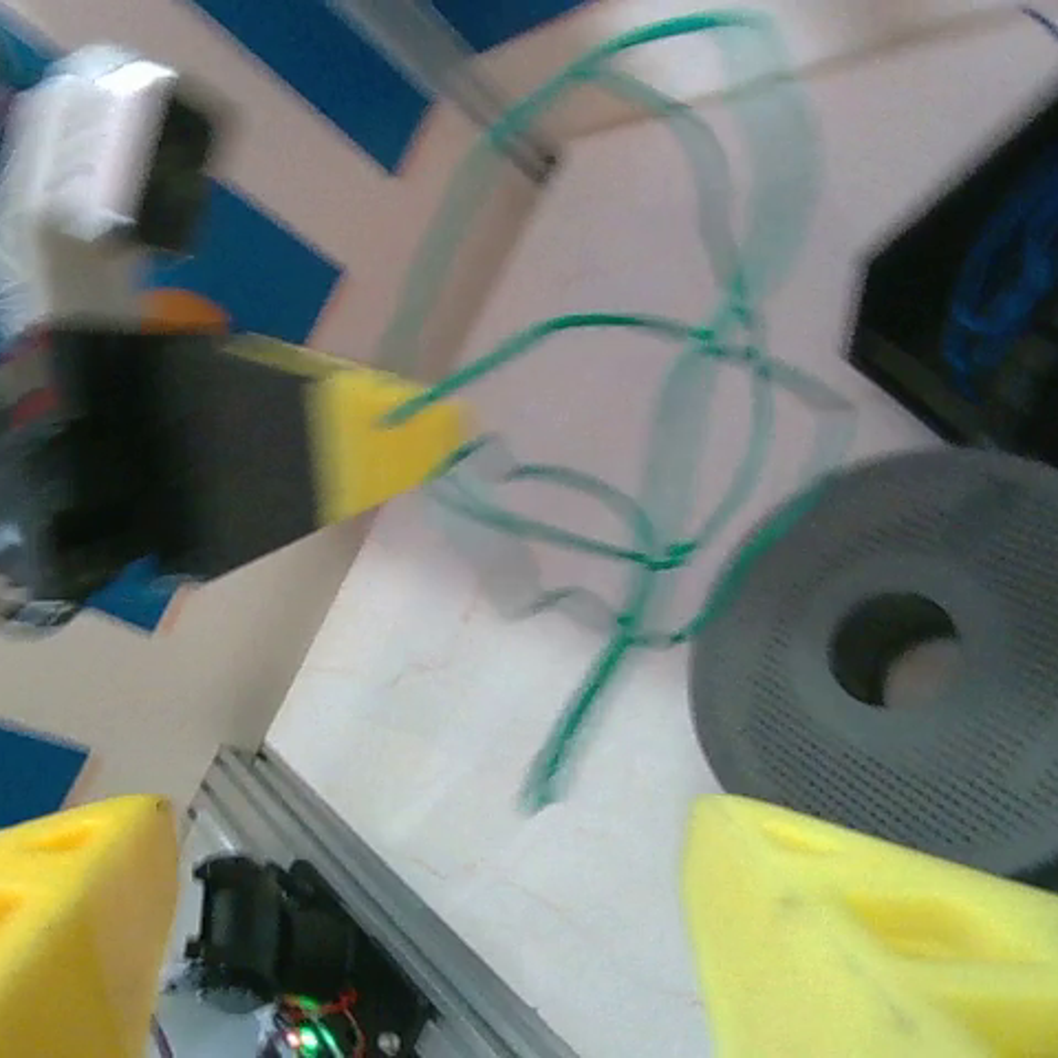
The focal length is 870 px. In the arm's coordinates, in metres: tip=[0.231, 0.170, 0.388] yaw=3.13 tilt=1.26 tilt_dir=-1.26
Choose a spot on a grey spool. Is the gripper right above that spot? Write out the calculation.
Grey spool: at (988, 556)
Where the gripper would land: right of the picture
Gap right in the picture ≈ 0.025 m, ignoring height (the point only appears left of the landing spot because of the viewpoint)
Gap up in the picture ≈ 0.188 m
Picture right, in the arm's axes = (cos(yaw), sin(yaw)) = (cos(3.13), sin(3.13)) = (-1.000, 0.012)
Picture up, in the arm's axes = (-sin(yaw), cos(yaw)) = (-0.012, -1.000)
Move = gap right × picture right + gap up × picture up = 0.025 × (-1.000, 0.012) + 0.188 × (-0.012, -1.000) = (-0.027, -0.188) m
Target = tip + move = (0.231, 0.170) + (-0.027, -0.188) = (0.204, -0.018) m
Length of the move = √((-0.027)² + (-0.188)²) = 0.190 m
Lined up (within 0.02 m)? 0.190 ≥ 0.02, so no
